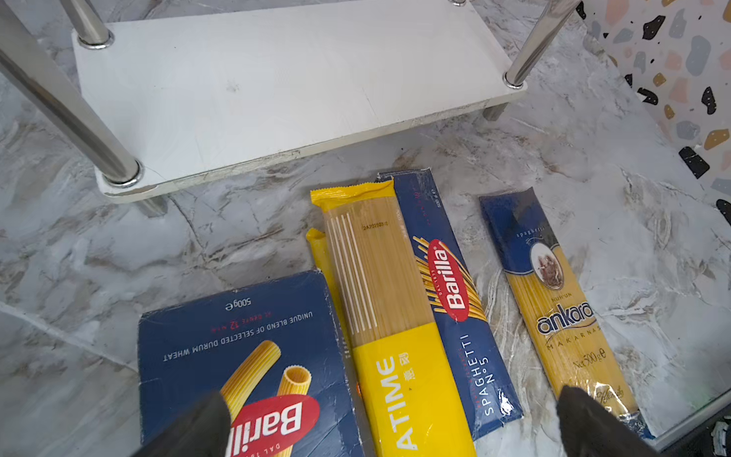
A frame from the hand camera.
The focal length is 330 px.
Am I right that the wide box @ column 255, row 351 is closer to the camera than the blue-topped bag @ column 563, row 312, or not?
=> Yes.
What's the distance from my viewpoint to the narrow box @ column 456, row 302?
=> Around 0.332m.
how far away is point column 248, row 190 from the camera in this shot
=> Around 0.393m.
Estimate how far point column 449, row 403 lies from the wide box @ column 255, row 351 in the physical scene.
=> Around 0.165m.
